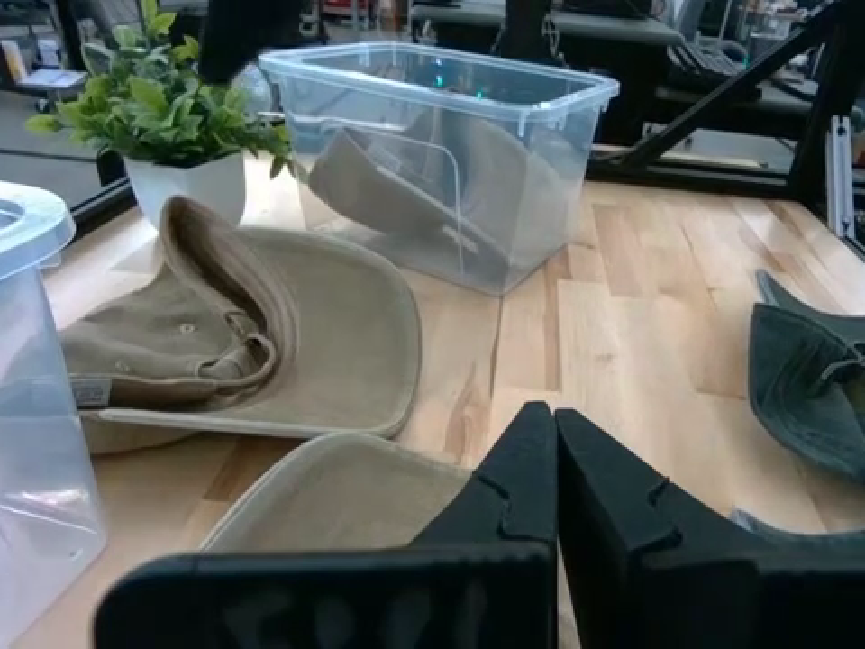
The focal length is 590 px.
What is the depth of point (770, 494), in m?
0.325
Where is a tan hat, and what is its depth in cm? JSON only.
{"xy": [262, 343], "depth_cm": 36.4}
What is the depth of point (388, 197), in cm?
52.0
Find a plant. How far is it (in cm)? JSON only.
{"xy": [146, 114], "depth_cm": 44.1}
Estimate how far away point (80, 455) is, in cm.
24.3
